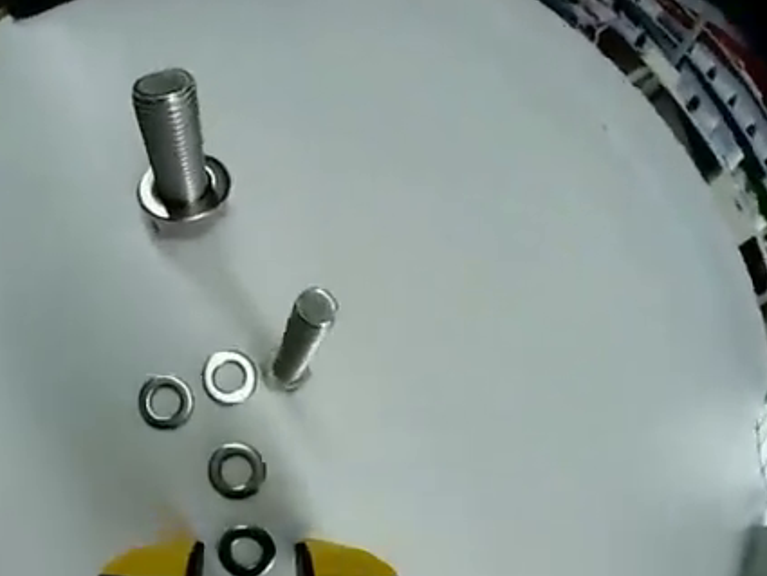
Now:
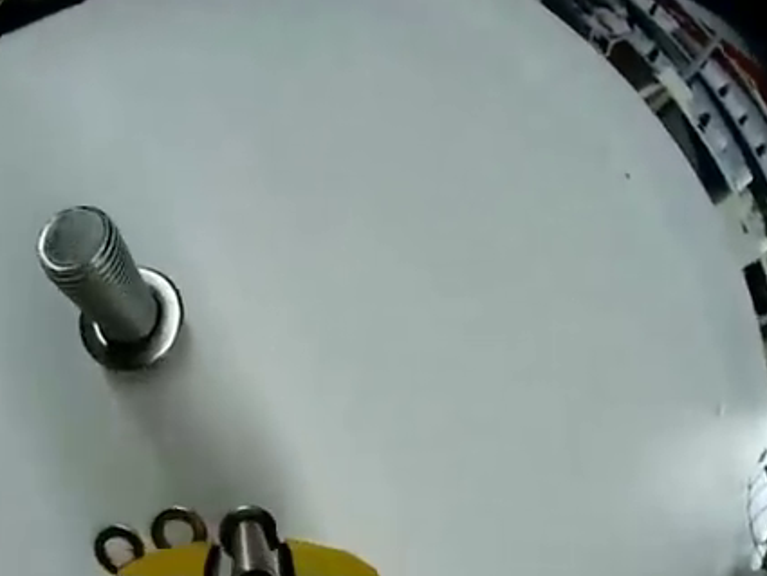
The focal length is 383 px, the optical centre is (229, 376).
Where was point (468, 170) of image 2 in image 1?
[454, 110]
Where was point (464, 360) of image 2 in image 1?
[468, 241]
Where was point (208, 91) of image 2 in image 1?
[229, 50]
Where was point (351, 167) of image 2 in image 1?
[354, 102]
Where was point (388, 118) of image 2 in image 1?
[383, 71]
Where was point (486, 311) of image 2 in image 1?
[481, 208]
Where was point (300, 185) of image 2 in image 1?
[314, 112]
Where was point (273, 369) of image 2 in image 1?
[306, 236]
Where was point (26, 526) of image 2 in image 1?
[65, 394]
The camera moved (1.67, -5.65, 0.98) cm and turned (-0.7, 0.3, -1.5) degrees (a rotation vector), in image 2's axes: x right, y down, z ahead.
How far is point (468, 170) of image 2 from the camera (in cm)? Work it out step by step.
In image 1: (454, 110)
Lens distortion: too large to triangulate
Estimated depth ≈ 15.9 cm
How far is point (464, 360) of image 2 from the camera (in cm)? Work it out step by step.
In image 1: (468, 241)
Lens distortion: too large to triangulate
Estimated depth ≈ 13.9 cm
